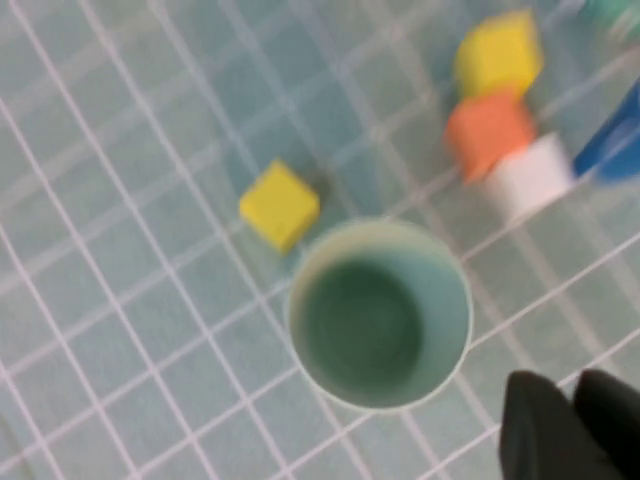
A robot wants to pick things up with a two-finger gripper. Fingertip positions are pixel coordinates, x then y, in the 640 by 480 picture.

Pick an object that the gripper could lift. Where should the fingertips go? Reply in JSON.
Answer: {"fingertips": [[247, 182], [317, 243]]}

